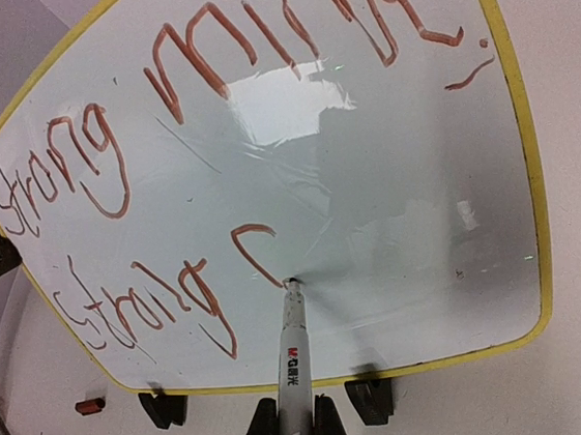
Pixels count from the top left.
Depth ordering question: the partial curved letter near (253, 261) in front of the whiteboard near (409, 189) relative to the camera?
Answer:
No
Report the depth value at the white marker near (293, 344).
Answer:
4.6 in
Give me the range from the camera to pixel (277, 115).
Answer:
4.7 in
